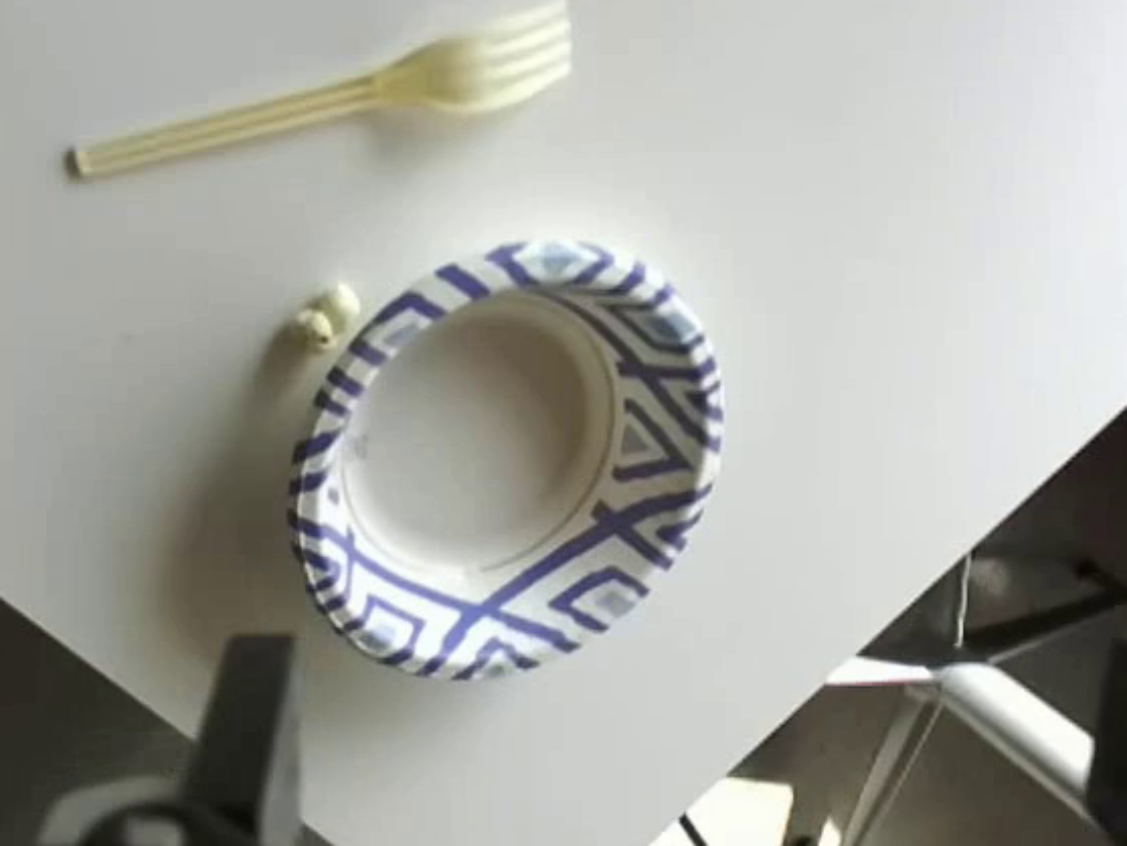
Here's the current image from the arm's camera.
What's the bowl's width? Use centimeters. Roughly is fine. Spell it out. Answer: Fifteen centimetres.
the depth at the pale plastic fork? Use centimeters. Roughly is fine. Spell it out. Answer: Forty-three centimetres.
